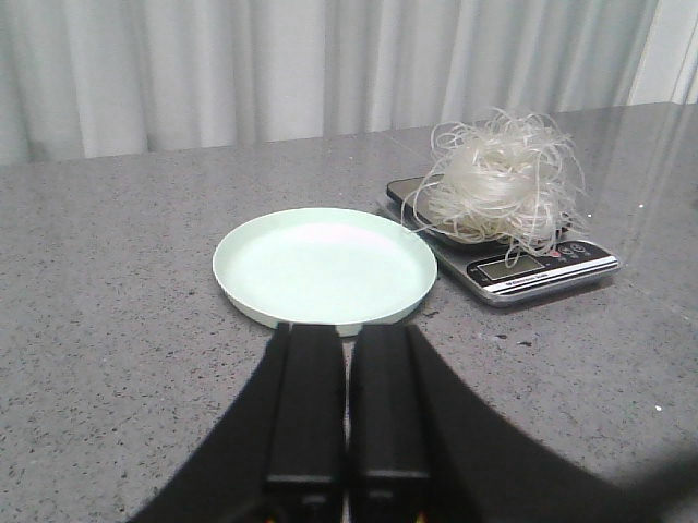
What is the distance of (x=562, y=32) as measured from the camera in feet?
3.047

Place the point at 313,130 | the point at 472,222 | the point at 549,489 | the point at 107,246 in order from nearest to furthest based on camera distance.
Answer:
1. the point at 549,489
2. the point at 472,222
3. the point at 107,246
4. the point at 313,130

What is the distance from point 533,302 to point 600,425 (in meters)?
0.124

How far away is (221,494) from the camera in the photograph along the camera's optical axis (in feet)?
0.214

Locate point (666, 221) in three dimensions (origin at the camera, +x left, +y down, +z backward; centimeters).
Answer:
(-33.6, -1.7, -57.3)

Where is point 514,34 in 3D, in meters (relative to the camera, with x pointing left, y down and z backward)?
(-0.274, -0.339, -0.899)

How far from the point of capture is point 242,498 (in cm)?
6.5

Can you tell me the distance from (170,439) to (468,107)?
771 mm

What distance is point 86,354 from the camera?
1.178ft

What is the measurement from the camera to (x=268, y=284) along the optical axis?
43.4 centimetres

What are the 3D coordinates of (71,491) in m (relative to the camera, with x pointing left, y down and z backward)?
(0.139, 0.128, -0.270)

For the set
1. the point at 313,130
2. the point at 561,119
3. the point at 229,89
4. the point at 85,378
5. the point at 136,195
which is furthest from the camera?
the point at 561,119

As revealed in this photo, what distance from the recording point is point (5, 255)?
468 mm

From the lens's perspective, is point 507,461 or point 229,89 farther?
point 229,89

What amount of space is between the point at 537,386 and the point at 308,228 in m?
0.255

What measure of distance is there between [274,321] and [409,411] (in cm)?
29.6

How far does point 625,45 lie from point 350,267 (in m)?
0.833

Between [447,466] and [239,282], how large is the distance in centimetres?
37.4

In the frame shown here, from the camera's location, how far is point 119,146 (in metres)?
0.687

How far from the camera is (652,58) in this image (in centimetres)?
103.1

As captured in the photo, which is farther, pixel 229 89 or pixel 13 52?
pixel 229 89

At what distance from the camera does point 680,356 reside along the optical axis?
0.379m
